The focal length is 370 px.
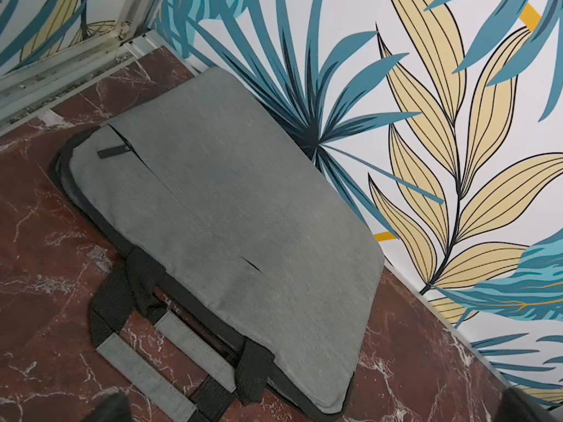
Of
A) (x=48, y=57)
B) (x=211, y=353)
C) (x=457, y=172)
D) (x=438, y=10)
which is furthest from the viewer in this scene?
(x=457, y=172)

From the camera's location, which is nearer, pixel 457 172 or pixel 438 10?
pixel 438 10

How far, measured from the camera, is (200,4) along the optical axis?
0.535 meters

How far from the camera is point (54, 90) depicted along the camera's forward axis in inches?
17.36

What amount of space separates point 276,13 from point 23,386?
470 millimetres

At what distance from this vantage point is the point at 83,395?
1.087ft

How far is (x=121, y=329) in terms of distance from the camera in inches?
14.40

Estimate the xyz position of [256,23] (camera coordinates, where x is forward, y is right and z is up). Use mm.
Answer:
(522, -33, 251)

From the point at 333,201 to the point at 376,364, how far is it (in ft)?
0.784

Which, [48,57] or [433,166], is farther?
[433,166]

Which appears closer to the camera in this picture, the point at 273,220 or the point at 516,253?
the point at 273,220

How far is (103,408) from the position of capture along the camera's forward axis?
9.1cm

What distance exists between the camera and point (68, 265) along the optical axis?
14.38 inches

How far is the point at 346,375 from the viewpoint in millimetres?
465

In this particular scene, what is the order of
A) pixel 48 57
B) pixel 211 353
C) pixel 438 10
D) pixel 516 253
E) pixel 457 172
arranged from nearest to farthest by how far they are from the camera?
1. pixel 211 353
2. pixel 438 10
3. pixel 48 57
4. pixel 457 172
5. pixel 516 253

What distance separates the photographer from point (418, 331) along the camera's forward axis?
25.22 inches

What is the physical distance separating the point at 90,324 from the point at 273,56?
0.396 m

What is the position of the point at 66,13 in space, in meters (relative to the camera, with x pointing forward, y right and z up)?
(0.458, -0.254, 0.222)

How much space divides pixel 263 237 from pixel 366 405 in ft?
0.848

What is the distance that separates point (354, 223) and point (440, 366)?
0.288m

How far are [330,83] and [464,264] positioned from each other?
0.387 metres

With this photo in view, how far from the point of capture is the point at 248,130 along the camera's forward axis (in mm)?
535

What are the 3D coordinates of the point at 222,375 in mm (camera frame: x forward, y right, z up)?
(396, -58, -159)
